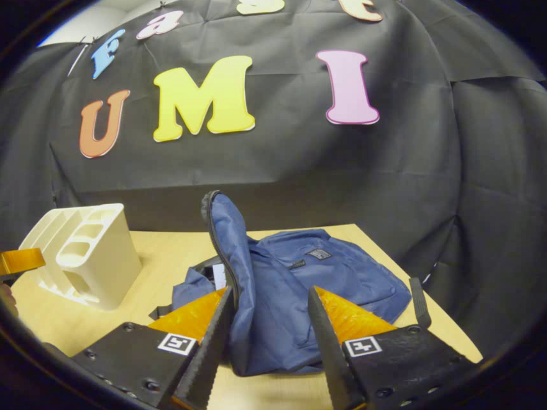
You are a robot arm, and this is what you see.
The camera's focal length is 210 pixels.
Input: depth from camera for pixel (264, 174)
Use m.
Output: about 0.613 metres
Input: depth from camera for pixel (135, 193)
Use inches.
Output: about 25.0 inches
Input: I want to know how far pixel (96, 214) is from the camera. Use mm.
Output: about 387 millimetres
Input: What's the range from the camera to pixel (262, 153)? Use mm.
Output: about 593 millimetres
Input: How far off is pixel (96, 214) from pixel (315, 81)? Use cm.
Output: about 72.9 centimetres
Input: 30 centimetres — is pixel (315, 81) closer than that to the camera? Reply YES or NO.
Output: NO
